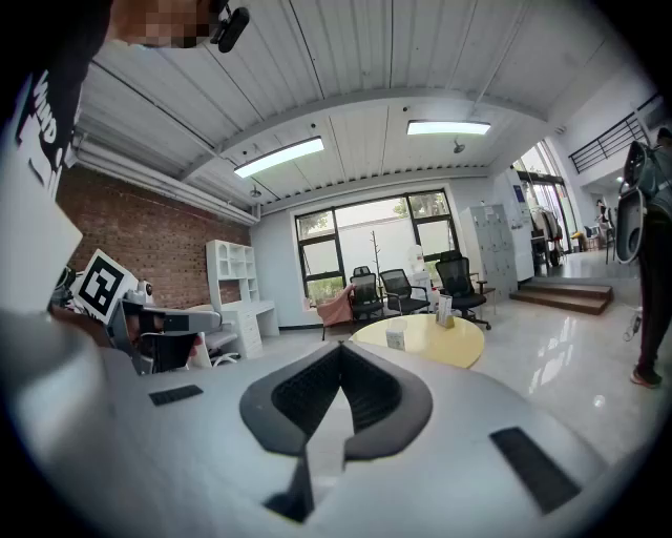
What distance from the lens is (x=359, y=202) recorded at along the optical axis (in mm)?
3585

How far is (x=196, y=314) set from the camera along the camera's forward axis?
15.3 centimetres

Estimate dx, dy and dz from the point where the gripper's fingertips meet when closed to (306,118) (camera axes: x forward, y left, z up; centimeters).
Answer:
(123.7, 35.9, 163.8)

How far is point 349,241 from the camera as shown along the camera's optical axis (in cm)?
359.0

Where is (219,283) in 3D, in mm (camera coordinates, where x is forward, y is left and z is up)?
(2557, 2251, -362)

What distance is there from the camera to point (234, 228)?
10.390ft

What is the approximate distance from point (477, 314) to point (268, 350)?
3.422 metres

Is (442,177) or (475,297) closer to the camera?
(475,297)

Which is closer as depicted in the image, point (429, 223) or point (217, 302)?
point (217, 302)

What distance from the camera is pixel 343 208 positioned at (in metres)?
3.661

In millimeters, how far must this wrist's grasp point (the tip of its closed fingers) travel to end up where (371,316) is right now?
3054

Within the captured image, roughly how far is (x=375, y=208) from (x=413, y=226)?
95.5 cm

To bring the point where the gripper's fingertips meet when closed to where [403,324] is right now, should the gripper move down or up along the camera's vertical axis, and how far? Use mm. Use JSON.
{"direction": "down", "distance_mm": 193}

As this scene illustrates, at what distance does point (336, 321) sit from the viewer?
2.562m

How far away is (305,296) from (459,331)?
3325 mm

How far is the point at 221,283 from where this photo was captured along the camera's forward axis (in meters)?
2.578

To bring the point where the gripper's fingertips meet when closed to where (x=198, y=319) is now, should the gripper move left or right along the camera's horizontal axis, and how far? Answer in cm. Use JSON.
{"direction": "left", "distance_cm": 16.9}

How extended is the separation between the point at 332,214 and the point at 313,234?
2.159 feet

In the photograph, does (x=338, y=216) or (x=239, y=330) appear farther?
(x=338, y=216)

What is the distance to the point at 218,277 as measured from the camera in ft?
7.451

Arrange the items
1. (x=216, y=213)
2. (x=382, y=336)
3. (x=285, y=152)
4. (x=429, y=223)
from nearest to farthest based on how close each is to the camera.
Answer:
(x=382, y=336) < (x=285, y=152) < (x=216, y=213) < (x=429, y=223)

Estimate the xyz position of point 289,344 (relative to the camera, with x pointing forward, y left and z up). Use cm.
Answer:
(257.8, 89.9, -143.0)

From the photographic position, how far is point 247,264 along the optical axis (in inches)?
124.85

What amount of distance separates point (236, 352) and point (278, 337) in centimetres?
93.8

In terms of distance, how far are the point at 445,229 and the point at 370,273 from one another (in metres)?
2.093

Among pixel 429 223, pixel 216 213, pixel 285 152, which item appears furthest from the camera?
pixel 429 223

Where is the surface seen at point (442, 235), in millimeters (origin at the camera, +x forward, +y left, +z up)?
(3245, -2362, 644)
